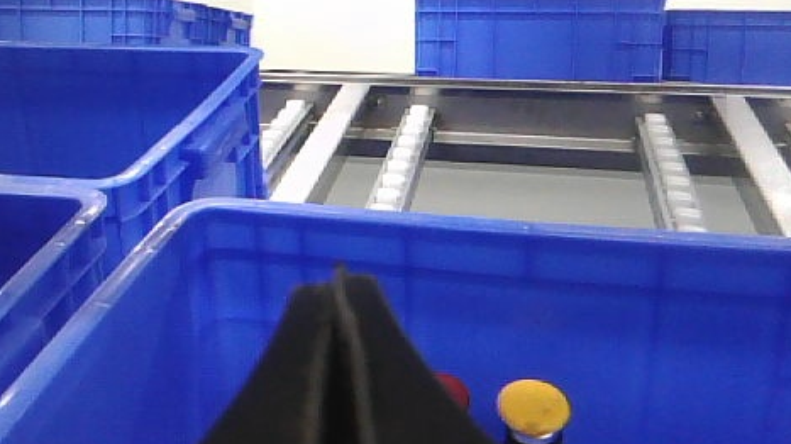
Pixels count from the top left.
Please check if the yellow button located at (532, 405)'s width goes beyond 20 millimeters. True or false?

True

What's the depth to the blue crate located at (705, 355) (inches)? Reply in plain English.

The blue crate located at (705, 355) is at a depth of 19 inches.

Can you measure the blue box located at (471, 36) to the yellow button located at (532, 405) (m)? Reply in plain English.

A straight line from the blue box located at (471, 36) to the yellow button located at (532, 405) would be 1.09 meters long.

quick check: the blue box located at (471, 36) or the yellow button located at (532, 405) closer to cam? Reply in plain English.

Comparing how far the blue box located at (471, 36) and the yellow button located at (532, 405) are from the camera, the nearer is the yellow button.

